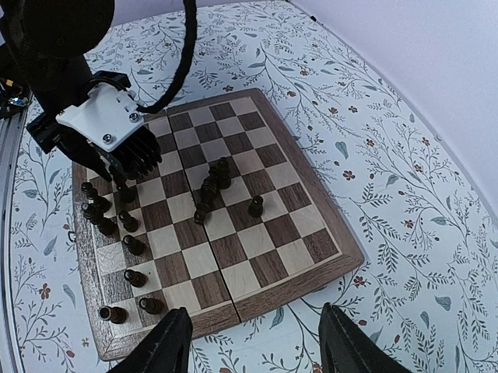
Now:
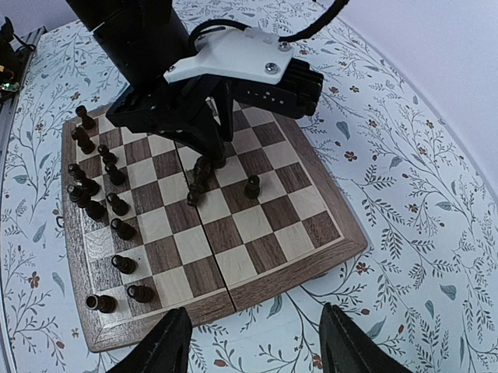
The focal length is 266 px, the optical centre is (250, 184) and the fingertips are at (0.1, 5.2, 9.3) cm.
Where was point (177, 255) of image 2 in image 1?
[185, 269]
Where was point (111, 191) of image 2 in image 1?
[122, 209]
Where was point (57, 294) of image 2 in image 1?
[68, 306]
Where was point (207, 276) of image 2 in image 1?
[213, 289]
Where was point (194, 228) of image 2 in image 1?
[202, 244]
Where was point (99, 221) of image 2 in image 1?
[111, 237]
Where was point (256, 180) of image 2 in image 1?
[260, 200]
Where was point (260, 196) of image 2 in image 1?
[263, 214]
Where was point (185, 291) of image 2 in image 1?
[193, 303]
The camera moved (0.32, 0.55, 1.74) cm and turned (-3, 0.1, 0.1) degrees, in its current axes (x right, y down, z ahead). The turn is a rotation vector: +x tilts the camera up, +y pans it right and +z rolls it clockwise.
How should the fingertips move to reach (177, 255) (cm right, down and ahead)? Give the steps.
In image 1: (185, 269)
Lens distortion: small
Corrected for the turn = (185, 269) rotated by (3, -0.1, -0.1) degrees = (186, 254)
Disparity in x = 186 - 177 = 9 px, too small to triangulate
Depth by eye ≈ 22.5 cm
Right of the camera ≈ -6.5 cm
Down from the camera ≈ 6.3 cm
From the fingertips = (right, down, depth) - fingertips = (-6.5, 6.3, 22.5) - (0.1, 5.2, 9.3) = (-6.6, 1.1, 13.2) cm
Between the fingers? no
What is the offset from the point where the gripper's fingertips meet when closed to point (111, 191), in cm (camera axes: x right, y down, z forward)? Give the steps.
In image 1: (122, 209)
Lens distortion: too large to triangulate
Depth by eye ≈ 25.0 cm
Right of the camera ≈ -14.4 cm
Down from the camera ≈ 0.7 cm
From the fingertips = (right, down, depth) - fingertips = (-14.4, 0.7, 25.0) - (0.1, 5.2, 9.3) = (-14.5, -4.5, 15.7) cm
Between the fingers? no
